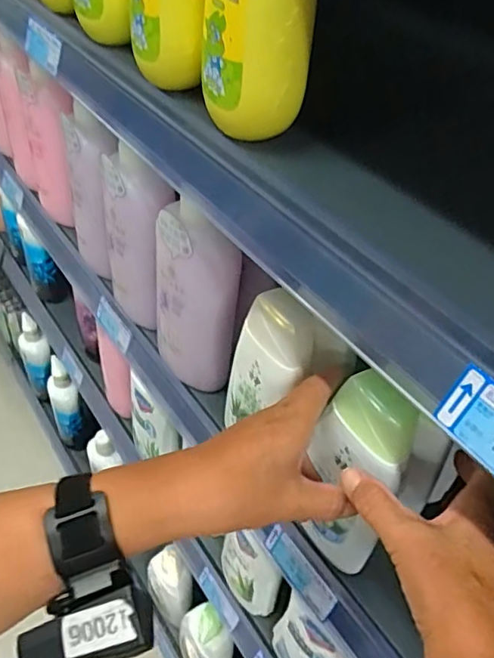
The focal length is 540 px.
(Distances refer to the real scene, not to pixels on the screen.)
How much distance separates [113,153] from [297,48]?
0.31 metres

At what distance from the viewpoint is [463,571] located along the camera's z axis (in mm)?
315

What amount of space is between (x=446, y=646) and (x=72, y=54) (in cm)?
53.1

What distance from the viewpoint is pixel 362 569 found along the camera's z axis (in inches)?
19.77

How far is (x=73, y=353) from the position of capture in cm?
106.8

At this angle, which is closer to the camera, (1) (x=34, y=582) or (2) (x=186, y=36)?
(1) (x=34, y=582)

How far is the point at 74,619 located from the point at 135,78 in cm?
38.1

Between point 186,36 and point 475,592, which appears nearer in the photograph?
point 475,592

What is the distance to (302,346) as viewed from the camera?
424 mm

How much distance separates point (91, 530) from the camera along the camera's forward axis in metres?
0.32

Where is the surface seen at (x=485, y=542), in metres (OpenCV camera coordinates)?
(0.136, 0.120, 0.333)

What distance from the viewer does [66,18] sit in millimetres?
503

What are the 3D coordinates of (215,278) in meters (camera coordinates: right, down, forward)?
(-0.031, -0.051, 0.511)

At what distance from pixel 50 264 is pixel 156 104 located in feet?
2.22

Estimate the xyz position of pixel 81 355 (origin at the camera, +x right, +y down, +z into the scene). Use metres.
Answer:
(-0.313, 0.044, 1.033)

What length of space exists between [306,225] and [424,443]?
0.673ft

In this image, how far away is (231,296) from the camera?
527 millimetres

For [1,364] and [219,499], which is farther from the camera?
[1,364]

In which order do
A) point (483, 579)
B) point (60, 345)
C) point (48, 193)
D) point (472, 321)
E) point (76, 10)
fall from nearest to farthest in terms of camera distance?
point (472, 321) < point (483, 579) < point (76, 10) < point (48, 193) < point (60, 345)

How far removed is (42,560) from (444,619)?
21.4cm

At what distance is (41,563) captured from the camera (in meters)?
0.32

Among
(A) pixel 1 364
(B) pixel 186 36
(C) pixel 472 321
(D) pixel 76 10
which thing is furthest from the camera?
(A) pixel 1 364

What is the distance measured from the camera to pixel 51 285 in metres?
1.07
